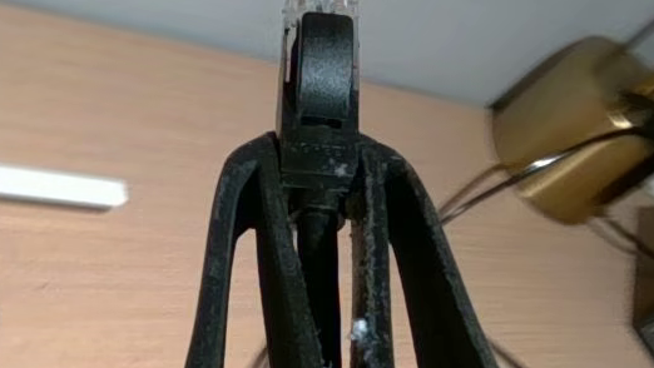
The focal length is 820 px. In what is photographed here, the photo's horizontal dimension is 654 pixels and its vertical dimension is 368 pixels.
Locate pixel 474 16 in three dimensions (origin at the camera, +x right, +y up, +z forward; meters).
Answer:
(0.104, 0.120, 0.608)

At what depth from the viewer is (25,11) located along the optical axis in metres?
0.495

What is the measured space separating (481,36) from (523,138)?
0.302 feet

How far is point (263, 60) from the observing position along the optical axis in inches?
22.90

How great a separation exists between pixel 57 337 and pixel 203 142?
17.1cm

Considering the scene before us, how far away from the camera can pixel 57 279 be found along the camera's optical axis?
406 millimetres

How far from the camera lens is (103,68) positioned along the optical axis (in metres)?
0.505

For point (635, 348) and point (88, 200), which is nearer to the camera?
point (88, 200)

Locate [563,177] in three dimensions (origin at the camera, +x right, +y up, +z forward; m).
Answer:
(0.180, 0.005, 0.656)

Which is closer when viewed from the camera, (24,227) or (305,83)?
(305,83)

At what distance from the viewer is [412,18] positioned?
589mm

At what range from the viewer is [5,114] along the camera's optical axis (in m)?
0.443

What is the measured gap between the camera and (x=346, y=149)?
0.374ft

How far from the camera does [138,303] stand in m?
0.426

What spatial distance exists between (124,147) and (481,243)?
28.2 centimetres

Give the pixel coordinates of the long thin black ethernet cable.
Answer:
[318, 36]

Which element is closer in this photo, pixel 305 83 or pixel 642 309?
pixel 305 83

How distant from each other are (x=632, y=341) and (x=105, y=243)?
1.388ft
